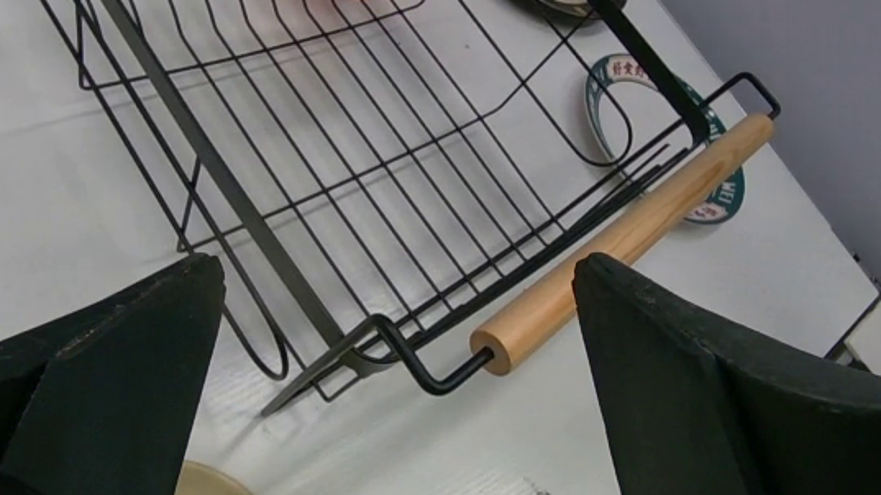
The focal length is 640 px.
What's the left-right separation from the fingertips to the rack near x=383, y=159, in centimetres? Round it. Approximately 2 cm left.
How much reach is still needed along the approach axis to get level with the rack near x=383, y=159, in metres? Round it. Still 0.24 m.
